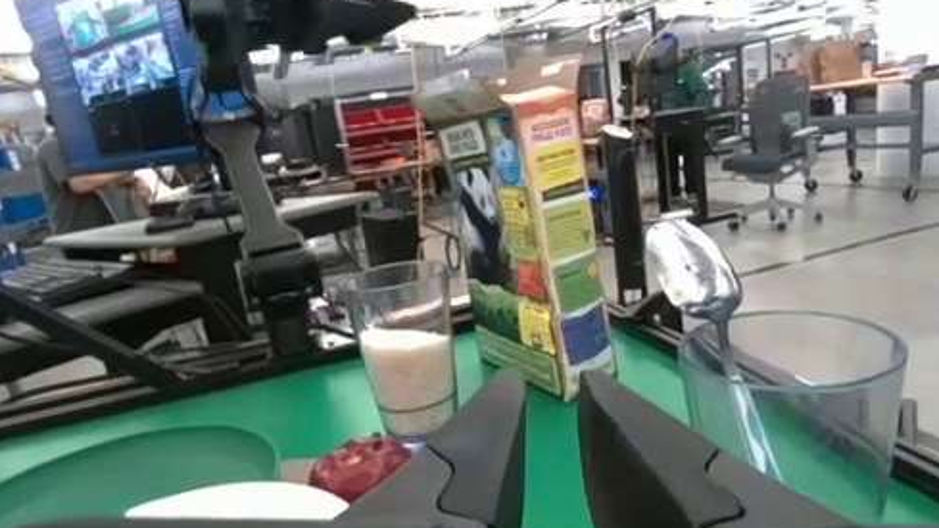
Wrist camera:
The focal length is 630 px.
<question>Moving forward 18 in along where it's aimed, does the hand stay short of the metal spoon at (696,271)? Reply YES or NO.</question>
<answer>NO.</answer>
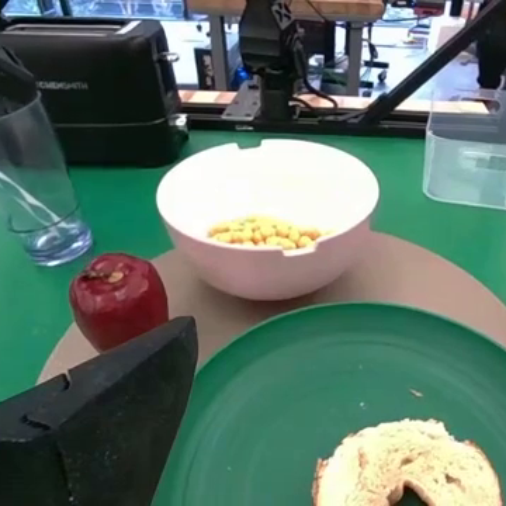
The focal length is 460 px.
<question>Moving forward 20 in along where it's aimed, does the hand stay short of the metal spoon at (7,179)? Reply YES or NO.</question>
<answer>NO.</answer>
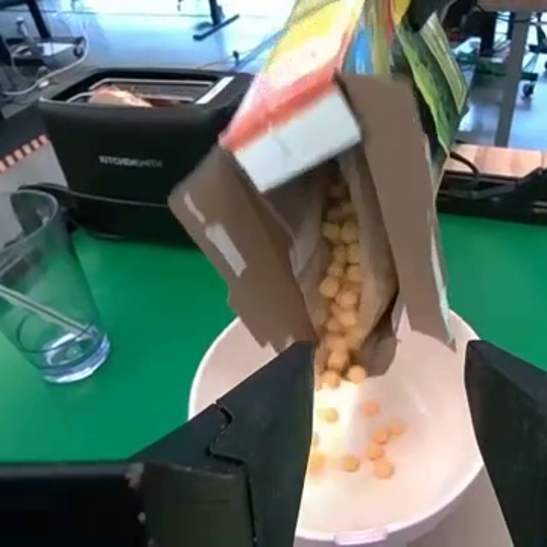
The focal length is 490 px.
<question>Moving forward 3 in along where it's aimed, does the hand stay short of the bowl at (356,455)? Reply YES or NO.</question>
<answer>YES.</answer>
